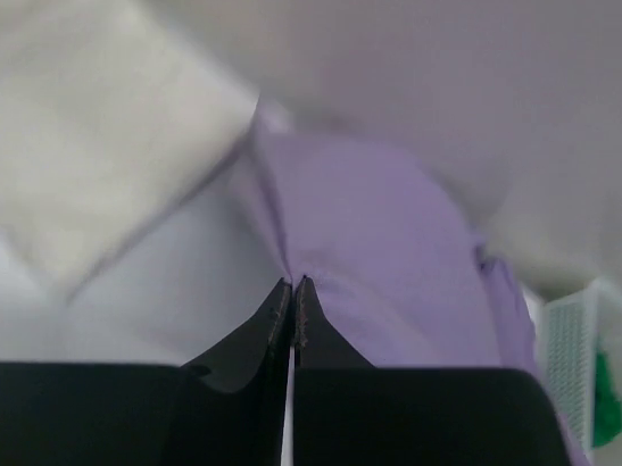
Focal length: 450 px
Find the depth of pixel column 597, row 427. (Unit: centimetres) 78.8 centimetres from the camera.
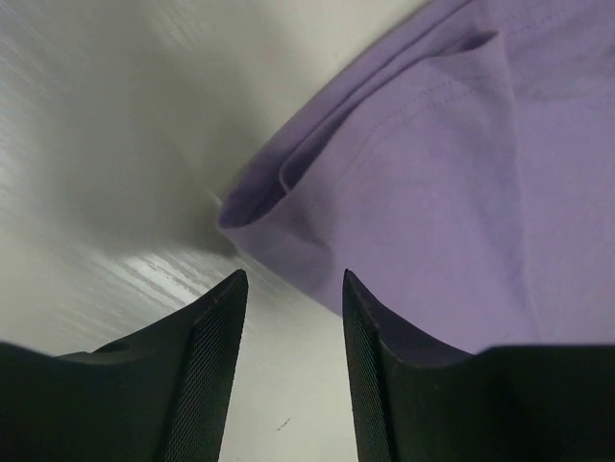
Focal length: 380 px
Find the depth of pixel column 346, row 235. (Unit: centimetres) 17.7 centimetres from the camera.
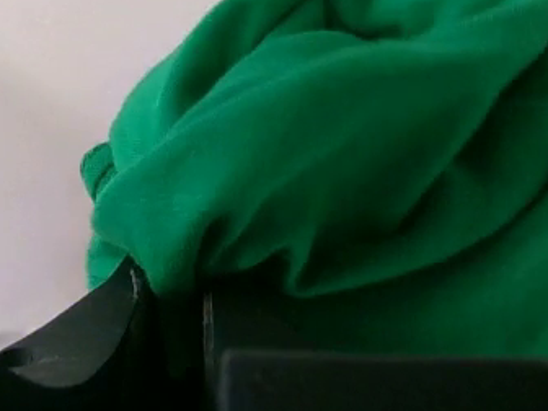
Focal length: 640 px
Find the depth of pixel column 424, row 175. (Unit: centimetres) 12.2 centimetres from the camera.
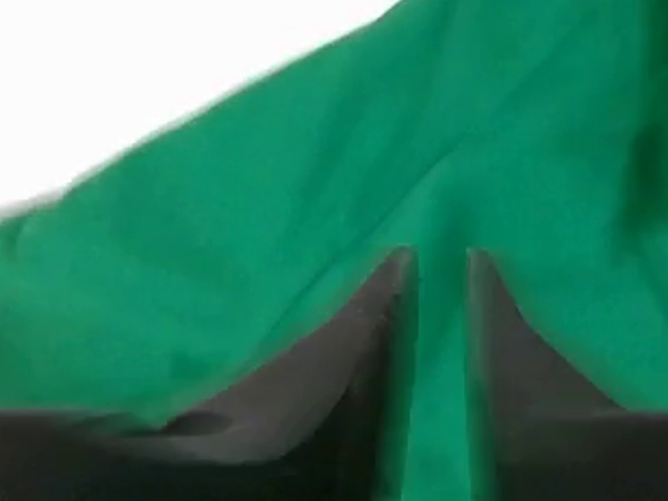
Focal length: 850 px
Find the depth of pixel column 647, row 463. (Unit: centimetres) 3.2 centimetres from the camera.
